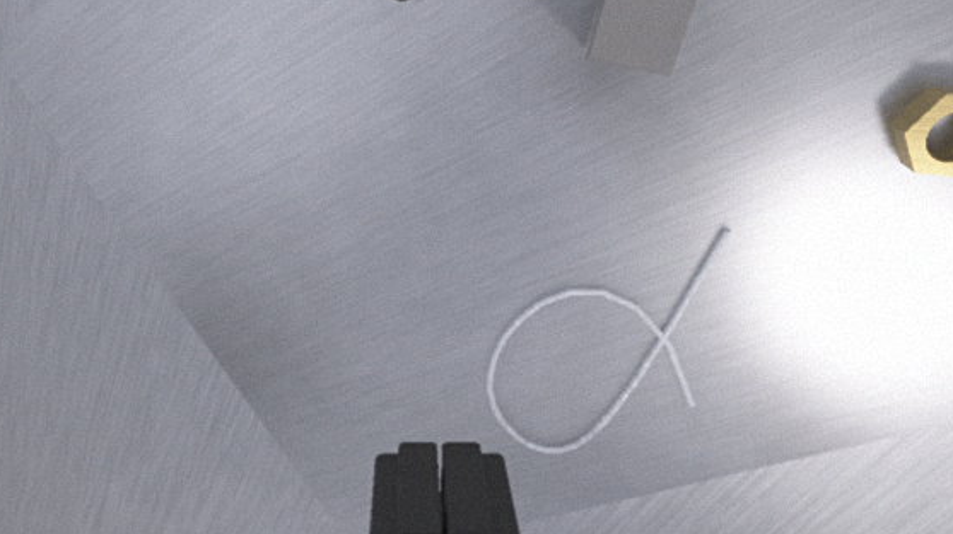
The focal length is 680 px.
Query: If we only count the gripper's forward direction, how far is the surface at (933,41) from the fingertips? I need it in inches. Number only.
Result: 7.6
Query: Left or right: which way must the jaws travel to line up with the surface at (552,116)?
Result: right
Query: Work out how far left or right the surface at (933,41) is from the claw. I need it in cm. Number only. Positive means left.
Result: -20.4
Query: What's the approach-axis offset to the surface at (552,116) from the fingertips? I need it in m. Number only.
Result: 0.228
